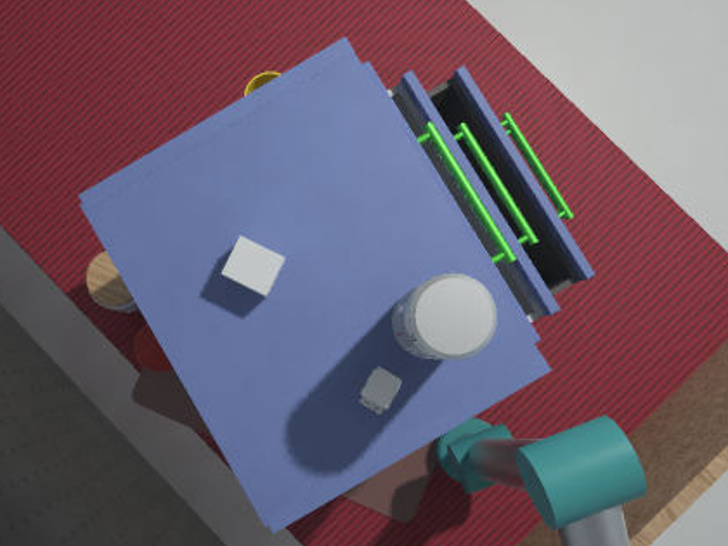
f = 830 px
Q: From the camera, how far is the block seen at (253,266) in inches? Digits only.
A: 28.6
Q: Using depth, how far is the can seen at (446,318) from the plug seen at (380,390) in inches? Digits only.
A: 5.1
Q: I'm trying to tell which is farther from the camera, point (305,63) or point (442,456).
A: point (442,456)
